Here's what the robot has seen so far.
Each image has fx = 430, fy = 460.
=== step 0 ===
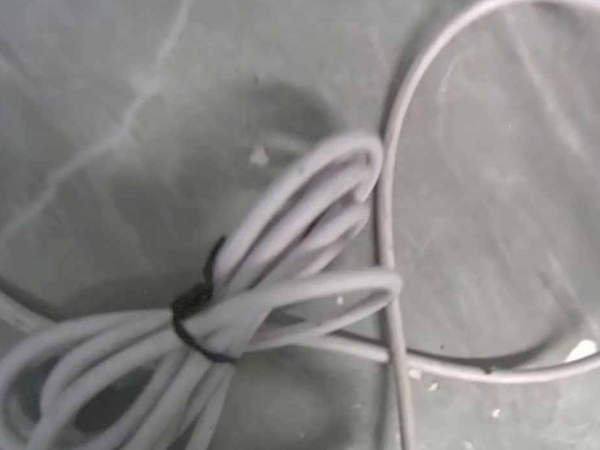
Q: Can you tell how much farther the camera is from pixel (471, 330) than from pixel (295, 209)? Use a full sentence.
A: Along the optical axis, pixel (471, 330) is offset behind pixel (295, 209) by 2.7cm.
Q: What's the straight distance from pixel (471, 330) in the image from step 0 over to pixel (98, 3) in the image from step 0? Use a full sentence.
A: Measured point to point, pixel (471, 330) in the image from step 0 and pixel (98, 3) in the image from step 0 are 12.1cm apart.
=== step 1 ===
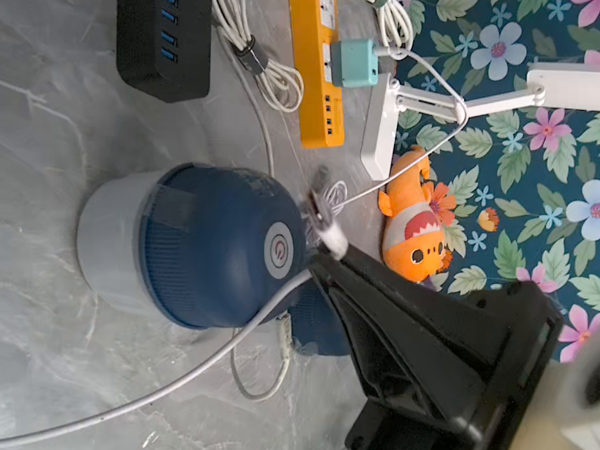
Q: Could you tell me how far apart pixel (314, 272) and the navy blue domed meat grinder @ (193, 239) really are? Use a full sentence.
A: The segment joining pixel (314, 272) and the navy blue domed meat grinder @ (193, 239) has a length of 7.4cm.
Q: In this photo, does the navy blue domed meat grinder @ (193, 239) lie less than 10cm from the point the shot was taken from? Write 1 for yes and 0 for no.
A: 0
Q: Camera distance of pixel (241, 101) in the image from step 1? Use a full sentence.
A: Pixel (241, 101) in the image from step 1 is at a depth of 41.0cm.
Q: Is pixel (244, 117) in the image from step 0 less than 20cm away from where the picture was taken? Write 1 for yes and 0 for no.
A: 1
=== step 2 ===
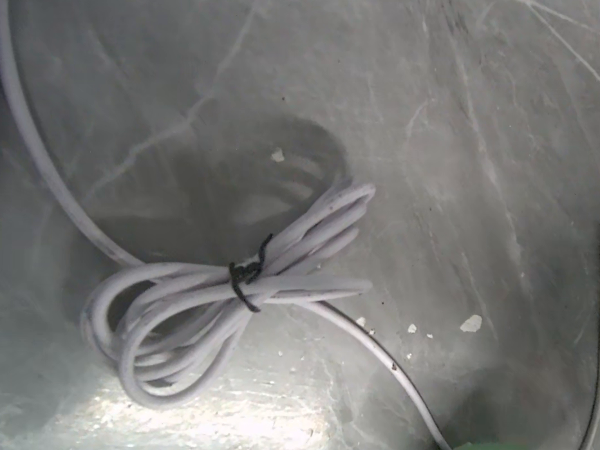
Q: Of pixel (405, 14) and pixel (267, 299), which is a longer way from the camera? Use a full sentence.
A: Of the pair pixel (405, 14) and pixel (267, 299), the one farther out is pixel (405, 14).
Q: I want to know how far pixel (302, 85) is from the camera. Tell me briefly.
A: The camera sees pixel (302, 85) at a depth of 15.8cm.
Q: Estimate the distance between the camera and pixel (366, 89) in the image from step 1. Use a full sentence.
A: The distance from the camera to pixel (366, 89) in the image from step 1 is 64.9cm.
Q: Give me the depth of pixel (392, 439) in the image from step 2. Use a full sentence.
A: Pixel (392, 439) in the image from step 2 sits 18.6cm from the camera.
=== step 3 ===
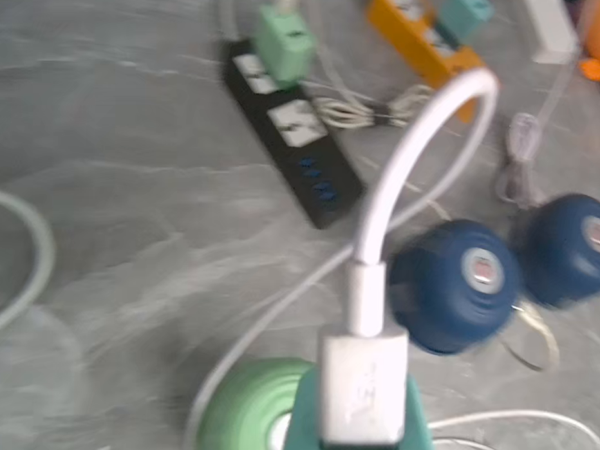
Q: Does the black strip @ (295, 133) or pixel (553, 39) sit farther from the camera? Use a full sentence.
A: Out of the black strip @ (295, 133) and pixel (553, 39), the one further from the camera is pixel (553, 39).
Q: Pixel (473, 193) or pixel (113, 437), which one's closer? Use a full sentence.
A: Of pixel (113, 437) and pixel (473, 193), the lower depth value goes to pixel (113, 437).
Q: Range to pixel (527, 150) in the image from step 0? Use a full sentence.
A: The image puts pixel (527, 150) in the image from step 0 at a depth of 13.1cm.
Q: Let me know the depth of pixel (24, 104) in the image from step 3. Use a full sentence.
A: Pixel (24, 104) in the image from step 3 has a depth from the camera of 36.1cm.
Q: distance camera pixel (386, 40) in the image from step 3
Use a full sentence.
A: From where the picture was taken, pixel (386, 40) in the image from step 3 is about 49.1cm away.
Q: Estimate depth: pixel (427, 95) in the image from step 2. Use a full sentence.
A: The image puts pixel (427, 95) in the image from step 2 at a depth of 17.6cm.
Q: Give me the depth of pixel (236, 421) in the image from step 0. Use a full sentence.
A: The camera sees pixel (236, 421) in the image from step 0 at a depth of 10.7cm.
